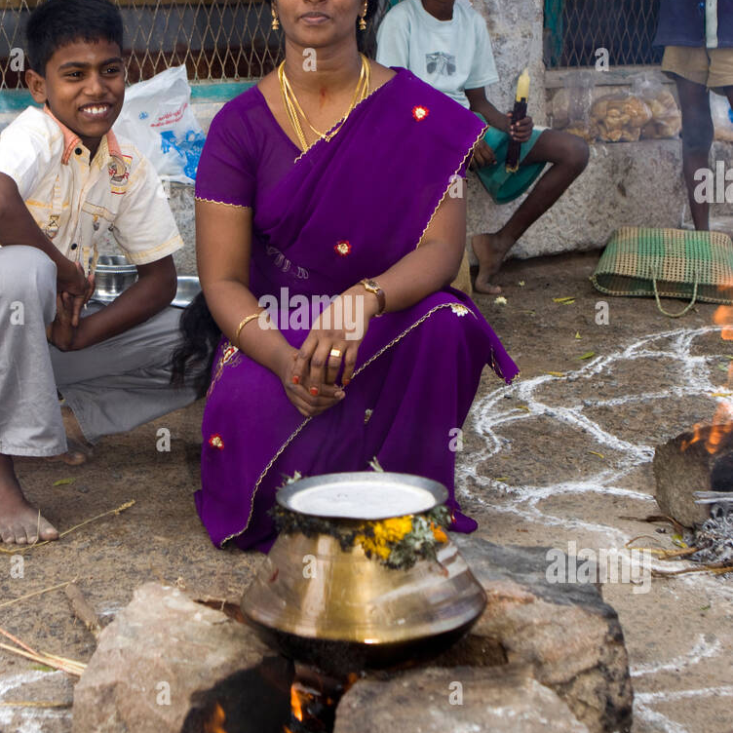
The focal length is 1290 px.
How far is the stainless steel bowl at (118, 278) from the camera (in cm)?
468.8
